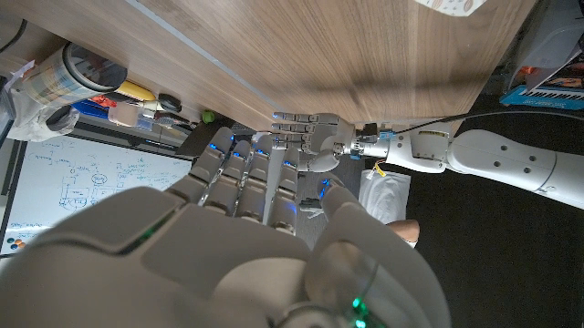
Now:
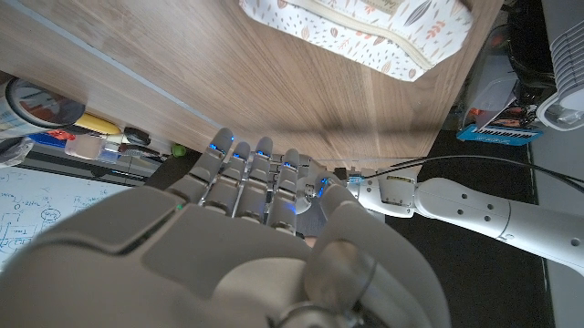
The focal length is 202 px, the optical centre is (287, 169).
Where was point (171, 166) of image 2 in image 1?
[198, 134]
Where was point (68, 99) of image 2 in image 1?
[113, 63]
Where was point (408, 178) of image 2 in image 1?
[442, 132]
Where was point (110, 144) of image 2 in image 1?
[147, 110]
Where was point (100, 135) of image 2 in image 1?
[137, 102]
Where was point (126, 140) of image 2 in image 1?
[160, 107]
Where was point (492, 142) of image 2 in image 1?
[543, 106]
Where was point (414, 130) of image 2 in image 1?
[458, 82]
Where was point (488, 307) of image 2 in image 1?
[515, 279]
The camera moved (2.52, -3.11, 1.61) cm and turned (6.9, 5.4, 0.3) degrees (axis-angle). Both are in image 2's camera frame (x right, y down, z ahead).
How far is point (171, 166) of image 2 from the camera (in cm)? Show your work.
Same point in image 1: (198, 134)
Lens distortion: small
Without the rotation = (198, 134) rotated by (-6.9, -5.4, -0.3) degrees = (175, 158)
Disparity in y = 158 − 166 = -8 px, too small to triangulate
Estimated depth ≈ 86.3 cm
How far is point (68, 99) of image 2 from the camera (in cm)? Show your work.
Same point in image 1: (113, 63)
Lens distortion: small, but non-square pixels can throw off triangulation
Estimated depth ≈ 45.2 cm
